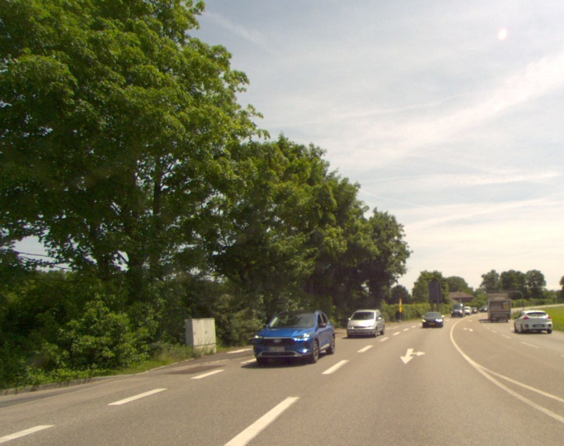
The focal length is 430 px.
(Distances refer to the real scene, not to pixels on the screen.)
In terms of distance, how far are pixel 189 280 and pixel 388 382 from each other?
37.2ft

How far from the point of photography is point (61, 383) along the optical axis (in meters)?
12.3

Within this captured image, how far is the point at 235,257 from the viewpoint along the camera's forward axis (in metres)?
21.3

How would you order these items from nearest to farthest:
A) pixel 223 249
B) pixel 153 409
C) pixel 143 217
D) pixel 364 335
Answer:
pixel 153 409, pixel 143 217, pixel 223 249, pixel 364 335

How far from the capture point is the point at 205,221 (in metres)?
17.5

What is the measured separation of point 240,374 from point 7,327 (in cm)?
1212

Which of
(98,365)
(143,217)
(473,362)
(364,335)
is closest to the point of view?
(473,362)

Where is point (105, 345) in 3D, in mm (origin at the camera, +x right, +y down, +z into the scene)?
(-4812, 3520, 13232)

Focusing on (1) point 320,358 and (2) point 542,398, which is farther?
(1) point 320,358

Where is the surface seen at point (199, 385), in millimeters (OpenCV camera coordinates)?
(-1976, 3933, 10700)

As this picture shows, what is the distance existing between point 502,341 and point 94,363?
16691 mm

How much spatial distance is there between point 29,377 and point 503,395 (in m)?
11.5

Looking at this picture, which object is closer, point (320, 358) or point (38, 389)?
point (38, 389)

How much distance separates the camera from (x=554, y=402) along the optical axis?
598 centimetres

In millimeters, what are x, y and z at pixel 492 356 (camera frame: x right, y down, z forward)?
(7069, 4315, 12832)

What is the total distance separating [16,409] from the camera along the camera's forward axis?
32.0 feet

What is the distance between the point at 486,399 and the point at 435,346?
11348mm

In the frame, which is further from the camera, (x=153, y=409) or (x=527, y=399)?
(x=153, y=409)

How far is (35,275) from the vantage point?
14.4m

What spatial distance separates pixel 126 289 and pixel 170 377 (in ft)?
12.0

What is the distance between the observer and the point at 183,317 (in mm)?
17939

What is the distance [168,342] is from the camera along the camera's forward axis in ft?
51.6

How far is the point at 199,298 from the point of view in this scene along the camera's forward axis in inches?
716
